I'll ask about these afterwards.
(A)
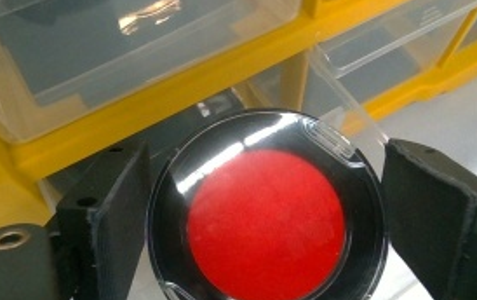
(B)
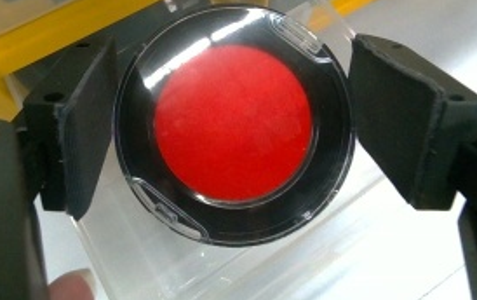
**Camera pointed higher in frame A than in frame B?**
Yes

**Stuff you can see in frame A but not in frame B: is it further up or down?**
Up

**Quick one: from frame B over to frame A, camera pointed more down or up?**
Up

